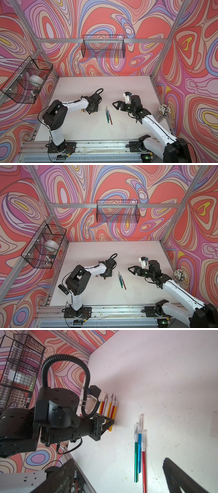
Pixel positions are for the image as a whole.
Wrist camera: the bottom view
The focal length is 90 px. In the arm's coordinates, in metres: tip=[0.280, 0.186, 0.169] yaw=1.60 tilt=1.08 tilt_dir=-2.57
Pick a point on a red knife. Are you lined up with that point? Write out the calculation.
Red knife: pixel (144, 468)
Spot straight below the gripper: (170, 457)
Error right in the image ≈ -0.066 m
Error up in the image ≈ -0.026 m
Image right, in the arm's axes = (cos(yaw), sin(yaw)) = (cos(1.60), sin(1.60)) = (-0.029, 1.000)
Image up, in the arm's axes = (-sin(yaw), cos(yaw)) = (-1.000, -0.029)
Move = error right × image right + error up × image up = -0.066 × (-0.029, 1.000) + (-0.026) × (-1.000, -0.029) = (0.028, -0.065) m
Target = tip + move = (0.280, 0.186) + (0.028, -0.065) = (0.308, 0.121) m
Distance to move = √(0.028² + (-0.065)²) = 0.071 m
Lined up (within 0.02 m)? 0.071 ≥ 0.02, so no
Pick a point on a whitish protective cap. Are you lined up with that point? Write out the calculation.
Whitish protective cap: pixel (136, 432)
Spot straight below the gripper: (170, 457)
Error right in the image ≈ -0.078 m
Error up in the image ≈ 0.059 m
Image right, in the arm's axes = (cos(yaw), sin(yaw)) = (cos(1.60), sin(1.60)) = (-0.029, 1.000)
Image up, in the arm's axes = (-sin(yaw), cos(yaw)) = (-1.000, -0.029)
Move = error right × image right + error up × image up = -0.078 × (-0.029, 1.000) + 0.059 × (-1.000, -0.029) = (-0.057, -0.080) m
Target = tip + move = (0.280, 0.186) + (-0.057, -0.080) = (0.223, 0.106) m
Distance to move = √((-0.057)² + (-0.080)²) = 0.098 m
Lined up (within 0.02 m)? 0.098 ≥ 0.02, so no
